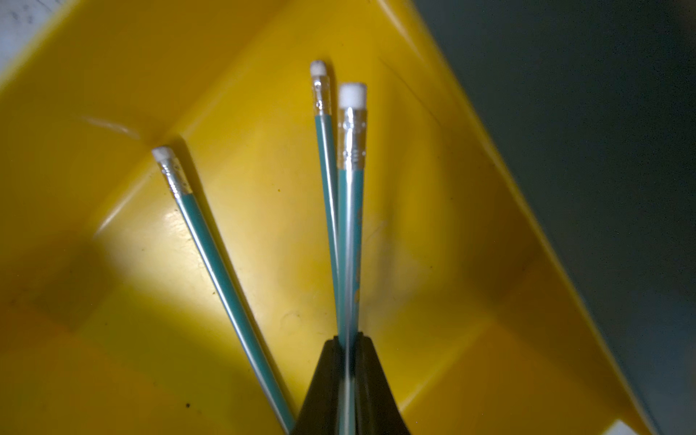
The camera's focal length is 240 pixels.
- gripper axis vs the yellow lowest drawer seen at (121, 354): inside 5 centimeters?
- no
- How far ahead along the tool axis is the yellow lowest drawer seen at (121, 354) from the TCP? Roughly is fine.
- 1 centimeter from the fingertips.
